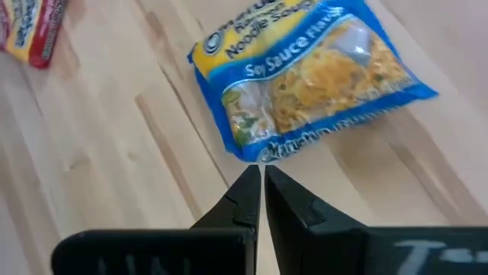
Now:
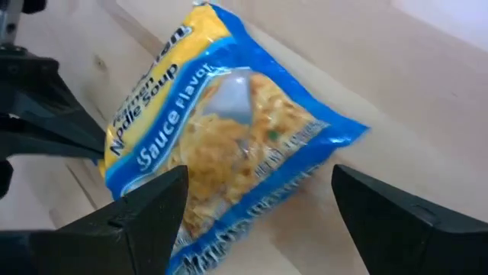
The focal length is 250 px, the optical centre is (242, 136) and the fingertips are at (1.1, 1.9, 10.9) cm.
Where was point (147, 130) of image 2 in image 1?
[274, 44]
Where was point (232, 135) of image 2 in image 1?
[349, 69]
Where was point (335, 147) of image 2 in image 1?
[416, 97]
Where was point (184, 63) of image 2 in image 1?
[319, 2]
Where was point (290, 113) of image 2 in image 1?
[396, 66]
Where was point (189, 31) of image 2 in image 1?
out of view
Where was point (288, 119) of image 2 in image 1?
[394, 70]
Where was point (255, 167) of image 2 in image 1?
[357, 95]
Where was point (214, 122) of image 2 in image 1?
[337, 56]
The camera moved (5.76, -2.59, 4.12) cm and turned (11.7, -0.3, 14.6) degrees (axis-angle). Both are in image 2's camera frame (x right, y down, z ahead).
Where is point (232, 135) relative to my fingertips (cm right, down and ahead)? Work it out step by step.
Same point in image 1: (349, 69)
Lens distortion: small
Without the rotation = (349, 69) rotated by (-11.7, 0.3, -14.6) degrees = (333, 97)
Disparity in x = 333 - 232 = 101 px
Pixels from centre = 333 - 242 = 91 px
Depth = (focal length × move right - pixels from centre × move ahead) / disparity = (250 × 5.76 - 91 × 4.12) / 101 = (1440 - 374.92) / 101 = 1065.08 / 101 = 10.5 cm
Right of the camera = (x - centre x) × depth / focal length = (232 - 242) × 10.5 / 250 = -0.4 cm
Down from the camera = (y - centre y) × depth / focal length = (135 - 136) × 10.5 / 250 = 0.0 cm
From the fingertips = (right, down, depth) - fingertips = (-0.4, 0.0, 10.5) - (1.1, 1.9, 10.9) = (-1.5, -1.9, -0.4) cm
Is that point where the fingertips would close? no
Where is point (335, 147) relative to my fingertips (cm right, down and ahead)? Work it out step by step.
Same point in image 1: (416, 97)
Lens distortion: small
Without the rotation = (416, 97) rotated by (-11.7, 0.3, -14.6) degrees = (404, 106)
Disparity in x = 404 - 335 = 69 px
Pixels from centre = 404 - 242 = 162 px
Depth = (focal length × move right - pixels from centre × move ahead) / disparity = (250 × 5.76 - 162 × 4.12) / 69 = (1440 - 667.44) / 69 = 772.56 / 69 = 11.2 cm
Right of the camera = (x - centre x) × depth / focal length = (335 - 242) × 11.2 / 250 = 4.2 cm
Down from the camera = (y - centre y) × depth / focal length = (147 - 136) × 11.2 / 250 = 0.5 cm
From the fingertips = (right, down, depth) - fingertips = (4.2, 0.5, 11.2) - (1.1, 1.9, 10.9) = (3.1, -1.4, 0.3) cm
Is that point where the fingertips would close? maybe
